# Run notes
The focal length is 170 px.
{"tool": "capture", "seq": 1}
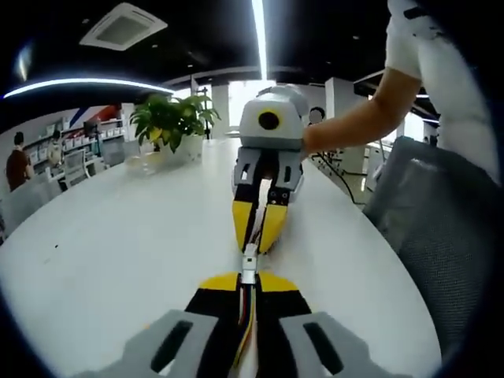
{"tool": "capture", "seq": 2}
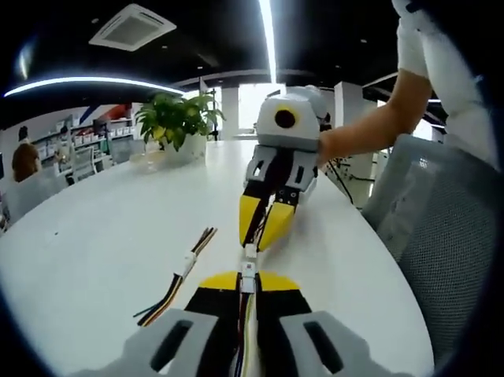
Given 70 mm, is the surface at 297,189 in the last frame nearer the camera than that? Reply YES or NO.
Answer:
NO
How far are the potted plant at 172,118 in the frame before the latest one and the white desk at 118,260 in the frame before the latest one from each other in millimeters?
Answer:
About 542 mm apart.
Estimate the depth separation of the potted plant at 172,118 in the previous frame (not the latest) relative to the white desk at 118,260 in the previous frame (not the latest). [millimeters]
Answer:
I'd say 369 mm.
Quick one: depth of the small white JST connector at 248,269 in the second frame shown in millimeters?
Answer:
It's about 124 mm away.
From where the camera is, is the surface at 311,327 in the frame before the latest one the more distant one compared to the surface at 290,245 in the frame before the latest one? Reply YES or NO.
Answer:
NO
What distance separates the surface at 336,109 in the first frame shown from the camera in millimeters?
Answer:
The camera is 3980 mm from the surface at 336,109 in the first frame shown.
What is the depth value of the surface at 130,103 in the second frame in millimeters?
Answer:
Roughly 4297 mm.
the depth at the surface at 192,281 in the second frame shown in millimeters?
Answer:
It's roughly 141 mm from the lens.
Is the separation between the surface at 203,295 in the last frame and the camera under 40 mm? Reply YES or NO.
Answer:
NO
